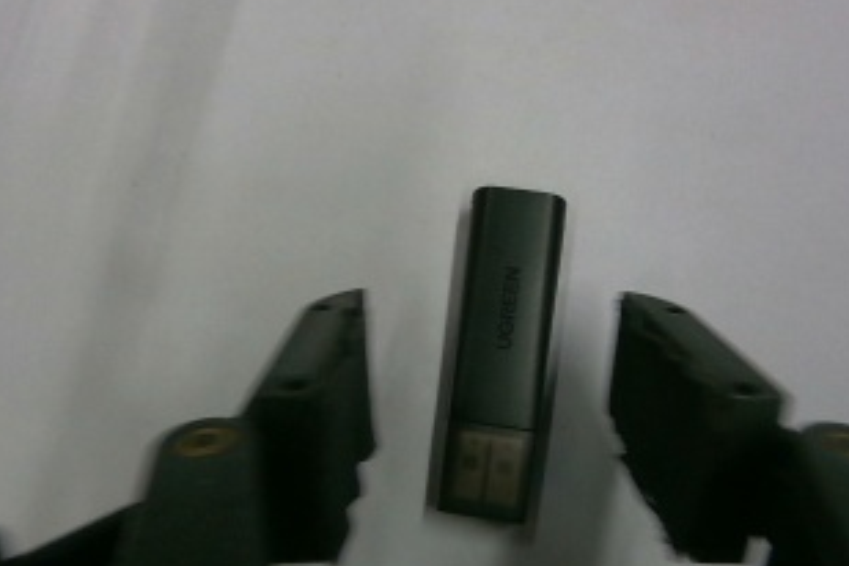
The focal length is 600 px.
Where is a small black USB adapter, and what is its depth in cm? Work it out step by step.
Location: (501, 350)
Endpoints: (480, 517), (523, 190)
Size in pixels = sqrt((523 - 480)^2 + (517 - 190)^2) = 330 px
Real size: about 6.1 cm
Distance = focal length * real size / size in pixels = 600 * 6.1 / 330 = 11.1 cm
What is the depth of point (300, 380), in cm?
7.2
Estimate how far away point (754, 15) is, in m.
0.134
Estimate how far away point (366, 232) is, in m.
0.123
